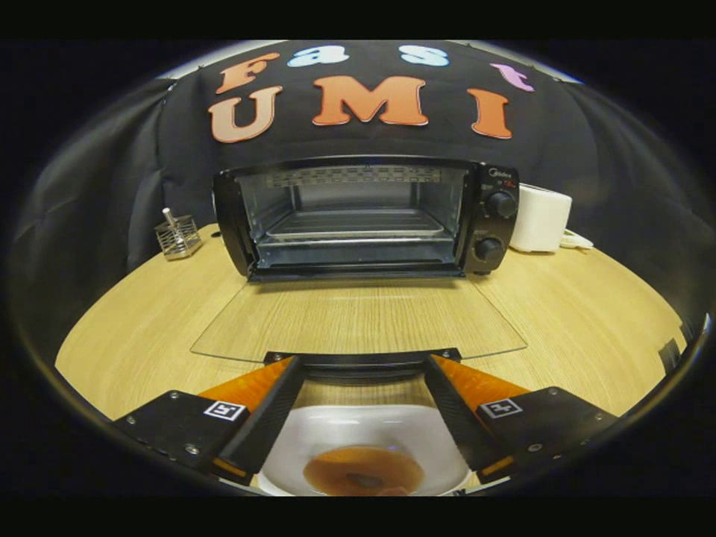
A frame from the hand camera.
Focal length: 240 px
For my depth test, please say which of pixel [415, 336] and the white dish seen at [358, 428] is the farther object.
pixel [415, 336]

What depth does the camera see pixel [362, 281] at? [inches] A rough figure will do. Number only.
12

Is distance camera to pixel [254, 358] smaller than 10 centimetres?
No.

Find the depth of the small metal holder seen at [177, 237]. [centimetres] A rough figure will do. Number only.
43

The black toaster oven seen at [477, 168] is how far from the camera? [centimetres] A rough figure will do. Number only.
21

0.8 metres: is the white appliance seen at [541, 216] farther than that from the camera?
No.

